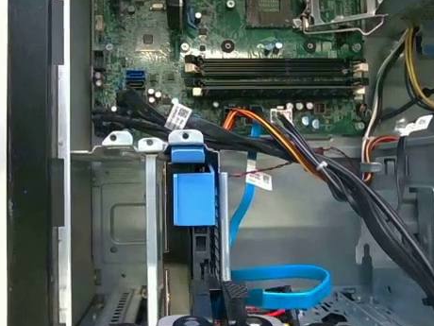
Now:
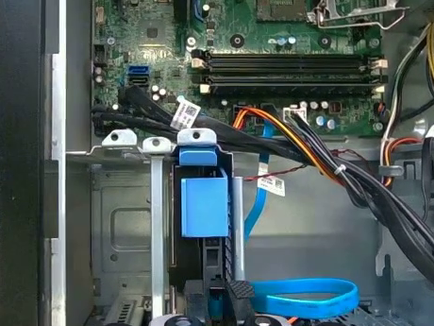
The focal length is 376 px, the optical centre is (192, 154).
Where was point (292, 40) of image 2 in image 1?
[279, 45]
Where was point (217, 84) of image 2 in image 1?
[209, 87]
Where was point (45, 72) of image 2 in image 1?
[52, 81]
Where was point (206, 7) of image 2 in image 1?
[198, 14]
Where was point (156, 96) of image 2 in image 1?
[152, 99]
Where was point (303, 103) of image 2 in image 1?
[289, 104]
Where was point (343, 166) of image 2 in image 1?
[325, 163]
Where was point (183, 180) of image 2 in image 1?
[175, 175]
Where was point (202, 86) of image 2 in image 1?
[194, 89]
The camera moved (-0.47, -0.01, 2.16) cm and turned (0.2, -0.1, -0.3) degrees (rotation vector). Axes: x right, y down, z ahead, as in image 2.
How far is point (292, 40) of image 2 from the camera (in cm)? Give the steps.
In image 1: (279, 45)
Lens distortion: small
Without the rotation = (279, 45) rotated by (-0.2, 0.1, 0.3) degrees = (280, 47)
Shift in x = 280 - 292 = -12 px
Pixels from centre = 280 - 192 = 88 px
Depth = (focal length * move right - pixels from centre * move ahead) / shift = (376 * (-0.47) - 88 * 2.16) / (-12) = (-176.72 - 190.08) / (-12) = -366.8 / (-12) = 30.6 cm
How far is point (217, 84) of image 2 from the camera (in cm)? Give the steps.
In image 1: (209, 87)
Lens distortion: small
Without the rotation = (209, 87) rotated by (-0.2, 0.1, 0.3) degrees = (210, 88)
Shift in x = 210 - 217 = -7 px, too small to triangulate
Depth ~ 28.7 cm
